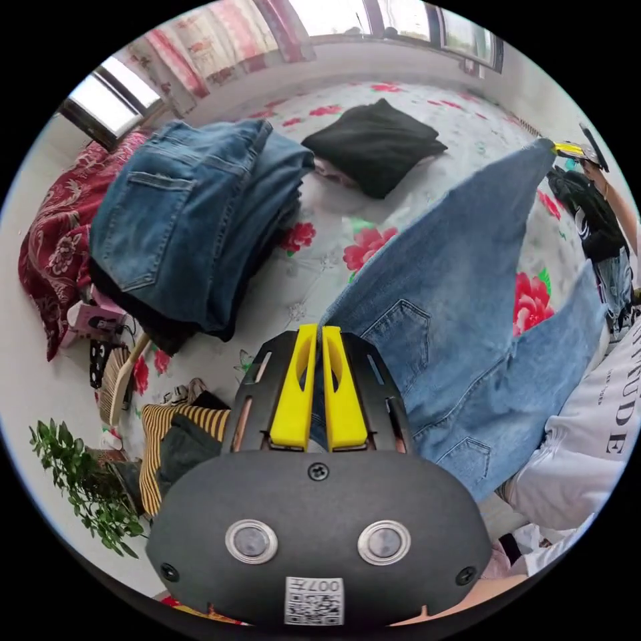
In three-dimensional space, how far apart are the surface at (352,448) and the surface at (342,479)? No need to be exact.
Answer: 2 centimetres
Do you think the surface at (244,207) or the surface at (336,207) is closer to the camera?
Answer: the surface at (244,207)
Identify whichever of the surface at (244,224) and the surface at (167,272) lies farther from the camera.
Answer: the surface at (244,224)
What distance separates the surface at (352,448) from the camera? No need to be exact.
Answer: 6 centimetres
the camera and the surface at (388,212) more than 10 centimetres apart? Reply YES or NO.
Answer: YES
